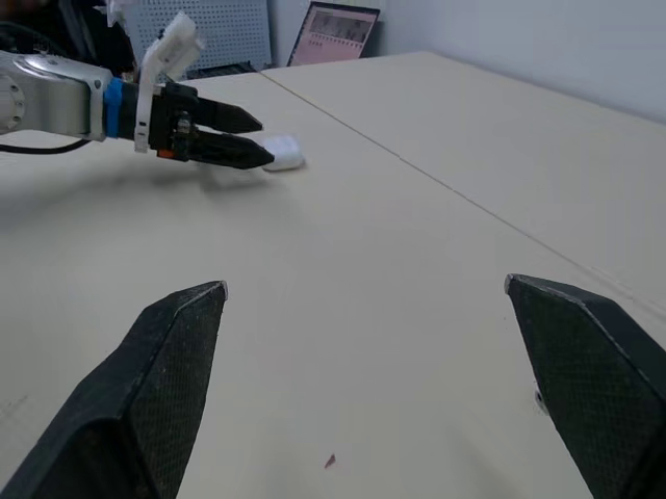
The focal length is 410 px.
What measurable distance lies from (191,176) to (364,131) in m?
0.22

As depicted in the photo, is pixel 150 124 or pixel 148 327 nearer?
pixel 148 327

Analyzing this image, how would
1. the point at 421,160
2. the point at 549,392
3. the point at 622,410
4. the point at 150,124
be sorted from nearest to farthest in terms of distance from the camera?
the point at 622,410 → the point at 549,392 → the point at 150,124 → the point at 421,160

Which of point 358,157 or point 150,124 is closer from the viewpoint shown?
point 150,124

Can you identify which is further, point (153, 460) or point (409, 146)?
point (409, 146)

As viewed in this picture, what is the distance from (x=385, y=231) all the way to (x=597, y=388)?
25.9cm

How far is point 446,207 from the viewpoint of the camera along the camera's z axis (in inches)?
14.04

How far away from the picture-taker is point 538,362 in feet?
0.29

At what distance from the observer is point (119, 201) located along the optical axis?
352mm

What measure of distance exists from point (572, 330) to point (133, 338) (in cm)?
8.0

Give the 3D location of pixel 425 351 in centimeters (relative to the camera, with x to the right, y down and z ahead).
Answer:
(5.0, 5.5, 22.5)

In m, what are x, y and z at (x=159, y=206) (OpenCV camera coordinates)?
(-0.152, -0.041, 0.346)

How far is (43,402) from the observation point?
0.658 feet

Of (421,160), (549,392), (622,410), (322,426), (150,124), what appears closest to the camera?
(622,410)

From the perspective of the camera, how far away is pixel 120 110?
1.084ft

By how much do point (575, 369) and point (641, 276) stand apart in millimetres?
271

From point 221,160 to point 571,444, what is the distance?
34.4cm

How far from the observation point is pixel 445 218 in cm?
34.2

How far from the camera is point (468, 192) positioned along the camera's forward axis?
1.241 ft

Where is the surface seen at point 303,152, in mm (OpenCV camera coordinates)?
(-36, -113, 449)

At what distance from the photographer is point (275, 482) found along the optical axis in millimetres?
167

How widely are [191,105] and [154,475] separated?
13.31 inches

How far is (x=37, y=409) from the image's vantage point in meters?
0.20
